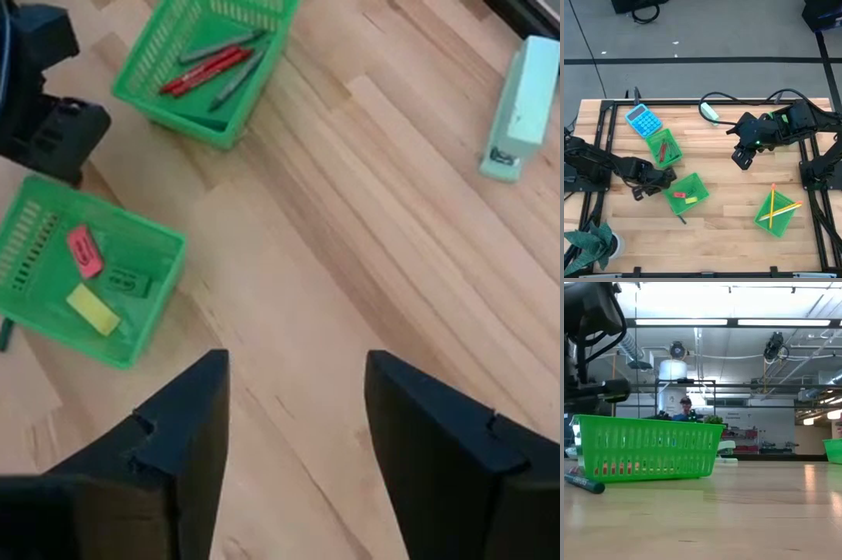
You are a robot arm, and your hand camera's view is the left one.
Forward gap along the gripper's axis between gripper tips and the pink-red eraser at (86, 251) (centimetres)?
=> 33.2 centimetres
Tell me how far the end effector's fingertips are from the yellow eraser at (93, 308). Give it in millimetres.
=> 363 millimetres
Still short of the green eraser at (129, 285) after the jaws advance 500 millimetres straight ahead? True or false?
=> false
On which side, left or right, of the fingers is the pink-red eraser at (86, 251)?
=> left
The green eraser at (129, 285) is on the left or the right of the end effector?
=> left
